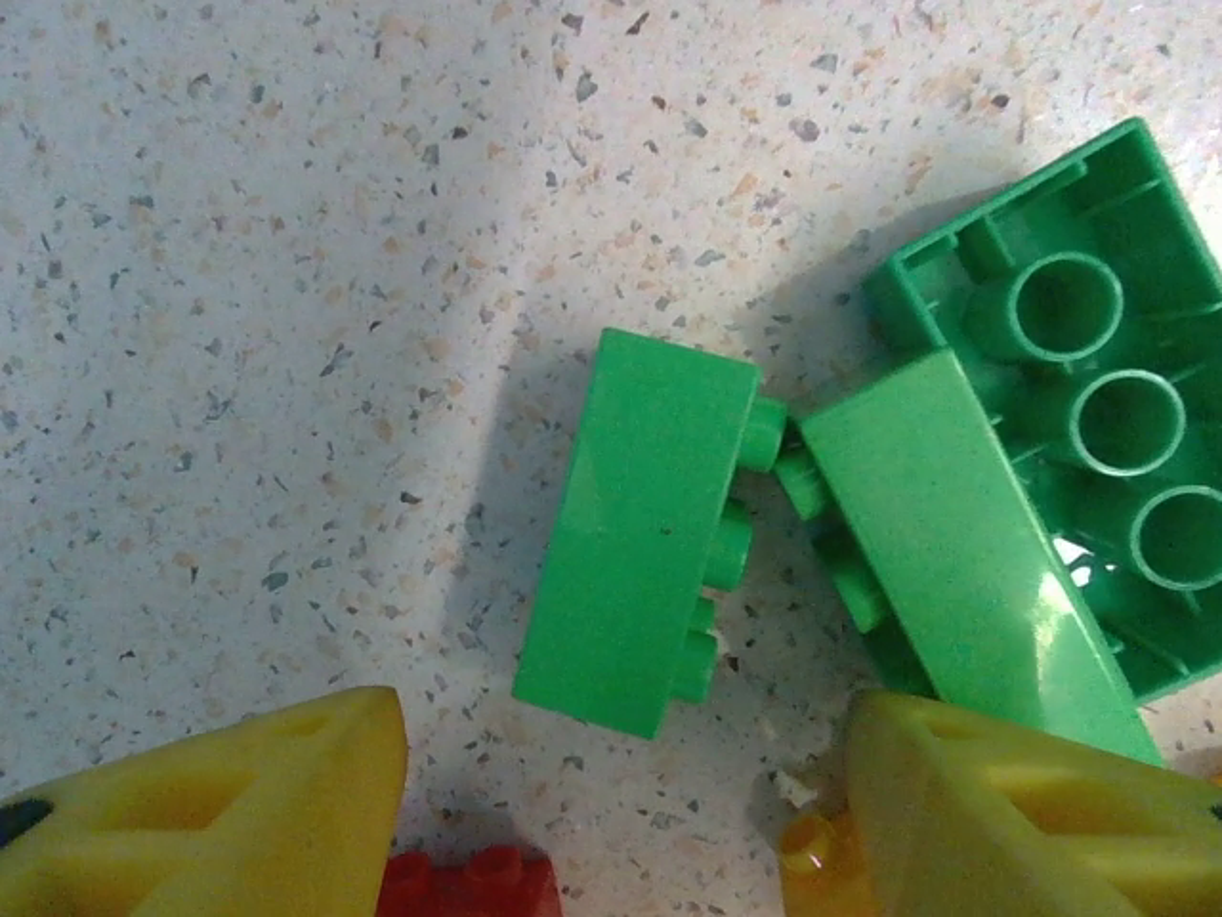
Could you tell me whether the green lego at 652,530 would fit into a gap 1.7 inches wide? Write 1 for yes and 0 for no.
1
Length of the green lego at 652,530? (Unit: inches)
roughly 1.8 inches
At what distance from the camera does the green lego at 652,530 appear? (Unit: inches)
roughly 3.5 inches
